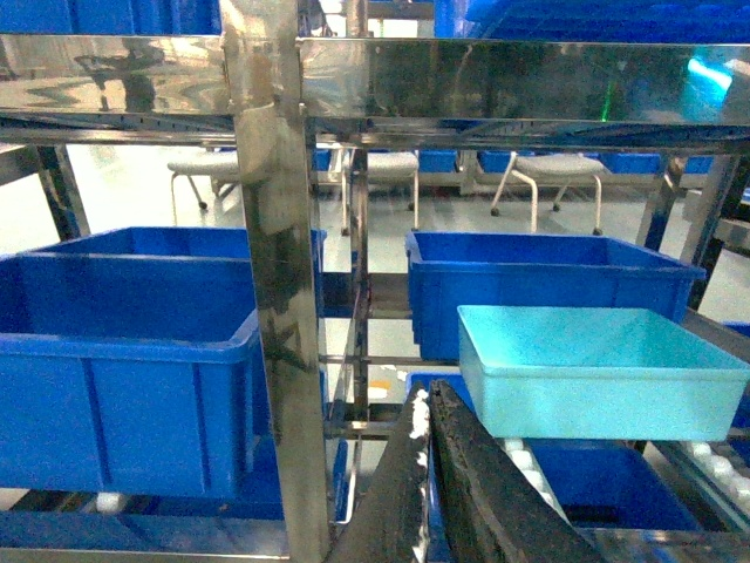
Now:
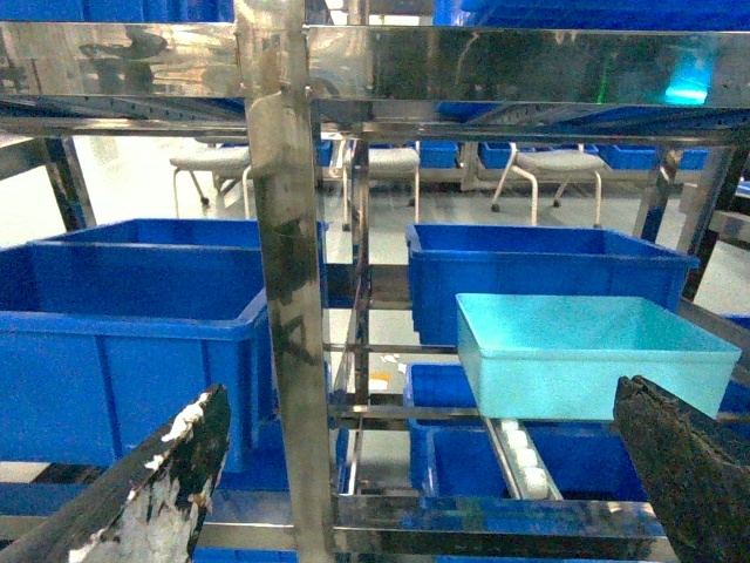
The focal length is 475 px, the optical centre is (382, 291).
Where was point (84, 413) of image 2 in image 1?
[71, 438]
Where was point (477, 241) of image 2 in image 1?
[478, 249]
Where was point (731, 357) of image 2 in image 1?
[742, 374]
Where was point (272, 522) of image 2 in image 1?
[267, 552]
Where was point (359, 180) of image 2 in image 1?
[357, 185]
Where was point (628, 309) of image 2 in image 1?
[634, 322]
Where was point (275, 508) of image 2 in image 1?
[271, 538]
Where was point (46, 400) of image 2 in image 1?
[30, 425]
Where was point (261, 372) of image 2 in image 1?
[256, 392]
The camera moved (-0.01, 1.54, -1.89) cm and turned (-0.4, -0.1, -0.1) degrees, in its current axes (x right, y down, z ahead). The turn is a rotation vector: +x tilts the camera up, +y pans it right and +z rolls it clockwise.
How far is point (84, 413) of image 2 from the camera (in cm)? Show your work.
In image 1: (71, 438)
Lens distortion: small
Corrected for the turn = (71, 438) rotated by (0.4, 0.1, 0.1) degrees = (73, 434)
Shift in y = 434 - 413 = 21 px
Pixels from centre = 434 - 291 = 143 px
Depth = (focal length · move down - pixels from centre · move ahead) / shift = (475 · 1.54 - 143 · (-1.89)) / 21 = (731.5 - (-270.27)) / 21 = 1001.77 / 21 = 47.7 cm
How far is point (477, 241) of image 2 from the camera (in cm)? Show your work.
In image 1: (478, 249)
Lens distortion: small
Corrected for the turn = (478, 249) rotated by (0.4, 0.1, 0.1) degrees = (479, 246)
Shift in y = 246 - 241 = 5 px, too small to triangulate
Depth by eye ≈ 111.5 cm
